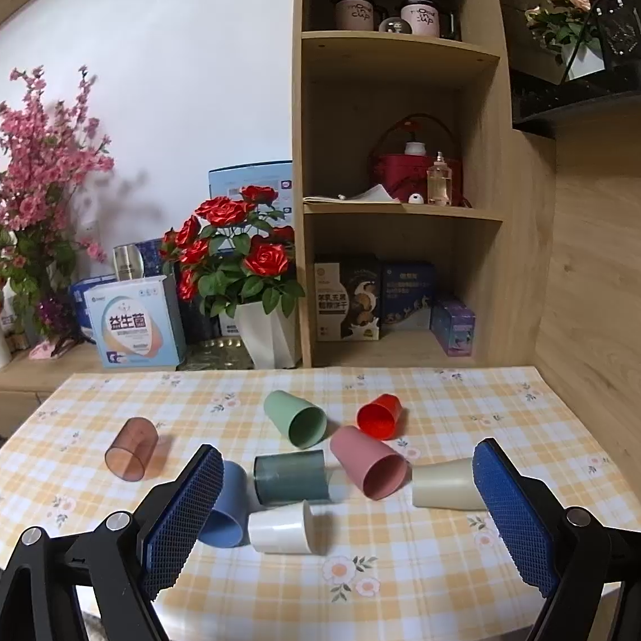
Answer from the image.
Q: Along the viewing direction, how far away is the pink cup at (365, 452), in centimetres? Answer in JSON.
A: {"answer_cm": 43.1}
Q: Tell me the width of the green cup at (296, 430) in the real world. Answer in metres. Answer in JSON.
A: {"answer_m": 0.062}
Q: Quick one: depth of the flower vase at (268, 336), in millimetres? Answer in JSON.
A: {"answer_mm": 744}
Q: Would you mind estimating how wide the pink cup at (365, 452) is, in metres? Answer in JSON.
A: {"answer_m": 0.063}
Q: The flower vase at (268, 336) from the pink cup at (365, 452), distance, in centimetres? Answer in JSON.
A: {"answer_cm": 40.4}
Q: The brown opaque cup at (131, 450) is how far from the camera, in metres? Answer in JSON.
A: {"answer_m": 0.424}
